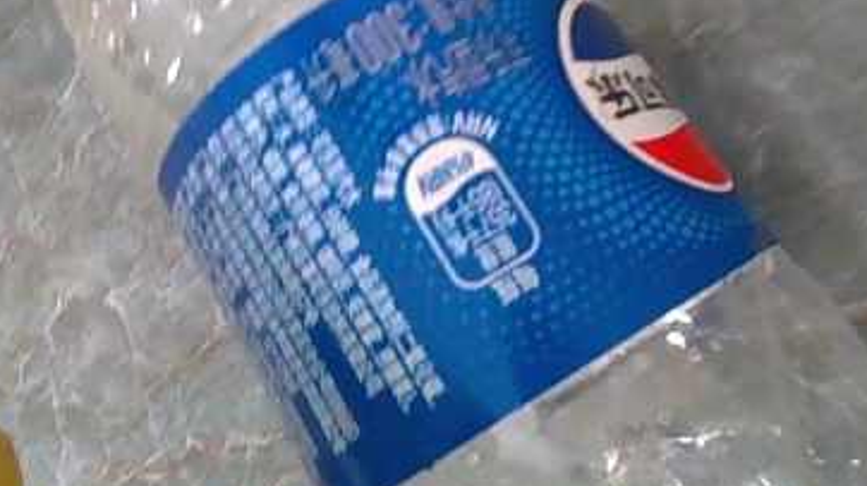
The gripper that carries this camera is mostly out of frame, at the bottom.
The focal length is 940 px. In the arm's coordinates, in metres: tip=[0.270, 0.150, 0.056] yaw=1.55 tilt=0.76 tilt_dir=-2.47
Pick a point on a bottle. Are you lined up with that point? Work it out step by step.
Bottle: at (614, 458)
Spot straight below the gripper: (487, 478)
Offset right in the picture ≈ 0.016 m
Offset up in the picture ≈ 0.006 m
Picture right, in the arm's axes = (cos(yaw), sin(yaw)) = (cos(1.55), sin(1.55)) = (0.021, 1.000)
Picture up, in the arm's axes = (-sin(yaw), cos(yaw)) = (-1.000, 0.021)
Move = offset right × picture right + offset up × picture up = 0.016 × (0.021, 1.000) + 0.006 × (-1.000, 0.021) = (-0.006, 0.016) m
Goal = tip + move = (0.270, 0.150) + (-0.006, 0.016) = (0.264, 0.166) m
Length of the move = √((-0.006)² + 0.016²) = 0.017 m
Lined up (within 0.02 m)? 0.017 < 0.02, so yes
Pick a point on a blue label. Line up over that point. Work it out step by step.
Blue label: at (444, 192)
Spot straight below the gripper: (487, 478)
Offset right in the picture ≈ 0.002 m
Offset up in the picture ≈ 0.028 m
Picture right, in the arm's axes = (cos(yaw), sin(yaw)) = (cos(1.55), sin(1.55)) = (0.021, 1.000)
Picture up, in the arm's axes = (-sin(yaw), cos(yaw)) = (-1.000, 0.021)
Move = offset right × picture right + offset up × picture up = 0.002 × (0.021, 1.000) + 0.028 × (-1.000, 0.021) = (-0.028, 0.003) m
Goal = tip + move = (0.270, 0.150) + (-0.028, 0.003) = (0.242, 0.153) m
Length of the move = √((-0.028)² + 0.003²) = 0.028 m
Already lined up (within 0.02 m)? 0.028 ≥ 0.02, so no
